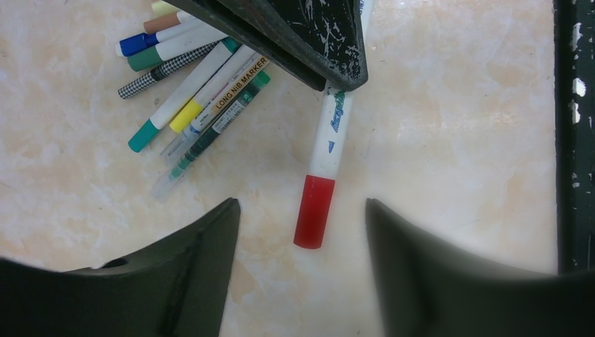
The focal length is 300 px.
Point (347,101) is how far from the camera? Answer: ~13 centimeters
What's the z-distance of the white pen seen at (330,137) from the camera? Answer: ~12 centimeters
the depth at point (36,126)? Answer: ~28 centimeters
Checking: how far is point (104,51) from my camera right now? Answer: ~25 centimeters
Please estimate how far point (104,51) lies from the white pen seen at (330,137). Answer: ~24 centimeters
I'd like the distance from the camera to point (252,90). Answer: ~23 centimeters
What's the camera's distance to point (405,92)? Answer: ~22 centimeters
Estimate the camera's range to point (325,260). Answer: ~24 centimeters
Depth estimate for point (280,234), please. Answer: ~25 centimeters
